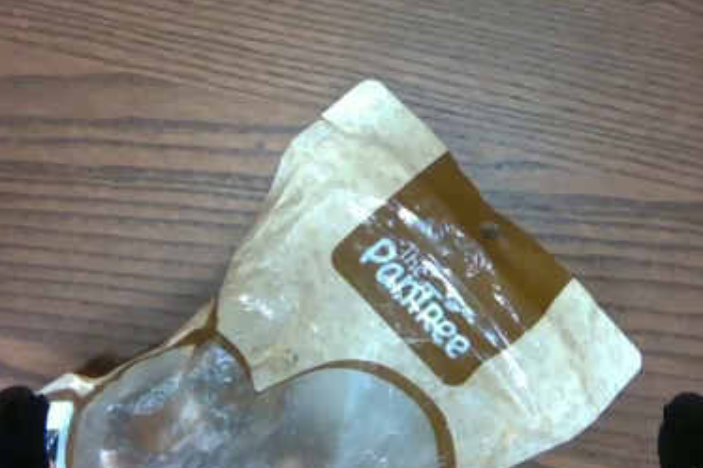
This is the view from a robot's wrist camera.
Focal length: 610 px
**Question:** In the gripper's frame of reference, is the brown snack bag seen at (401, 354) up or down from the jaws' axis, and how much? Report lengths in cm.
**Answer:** It's 7.4 cm down.

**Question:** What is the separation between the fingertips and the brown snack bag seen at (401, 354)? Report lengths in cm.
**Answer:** Around 13.2 cm to the brown snack bag.

